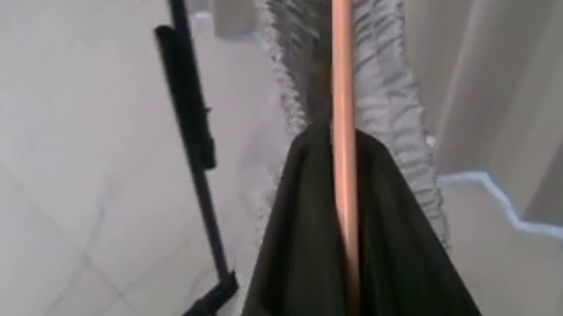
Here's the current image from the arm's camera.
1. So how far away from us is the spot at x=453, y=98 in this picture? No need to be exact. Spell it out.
one hundred twenty-four centimetres
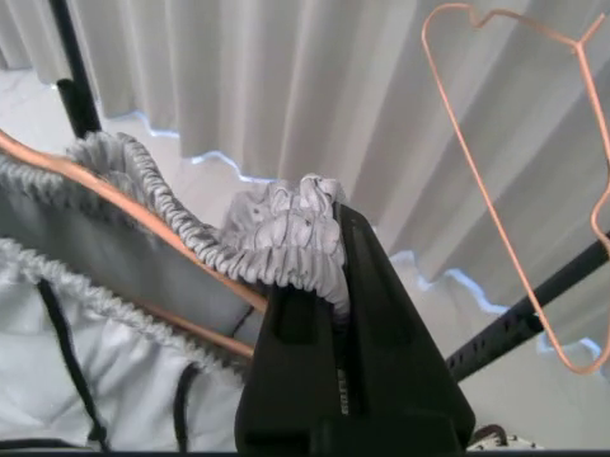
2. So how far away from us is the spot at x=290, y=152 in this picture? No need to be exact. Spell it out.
one hundred thirty centimetres
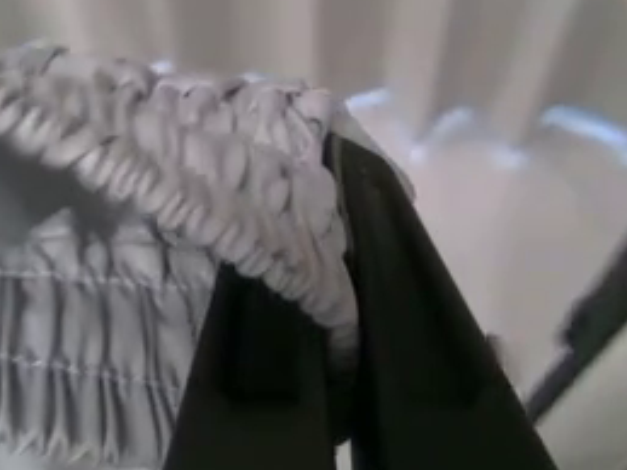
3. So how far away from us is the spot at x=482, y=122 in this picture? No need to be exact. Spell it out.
one hundred thirty-six centimetres
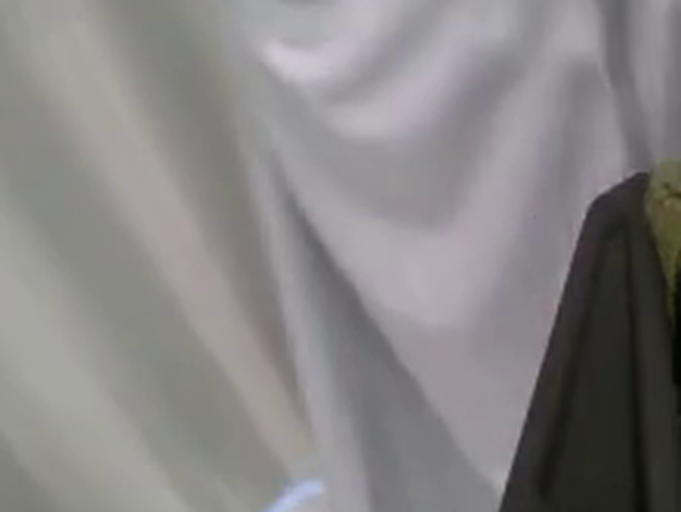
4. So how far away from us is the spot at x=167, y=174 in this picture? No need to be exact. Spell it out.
one hundred fourteen centimetres
